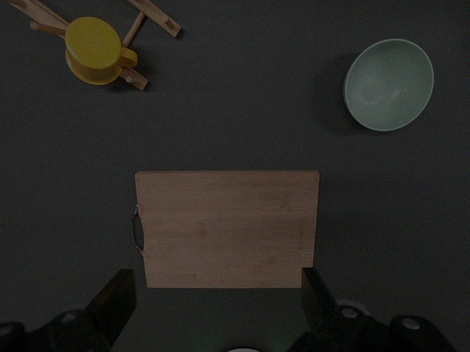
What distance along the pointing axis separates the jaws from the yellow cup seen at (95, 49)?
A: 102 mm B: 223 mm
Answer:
B
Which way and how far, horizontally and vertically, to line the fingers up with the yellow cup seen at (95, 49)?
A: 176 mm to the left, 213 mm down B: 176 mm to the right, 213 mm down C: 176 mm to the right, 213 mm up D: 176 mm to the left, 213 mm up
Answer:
D
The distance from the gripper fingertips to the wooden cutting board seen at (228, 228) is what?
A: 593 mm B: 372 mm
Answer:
B
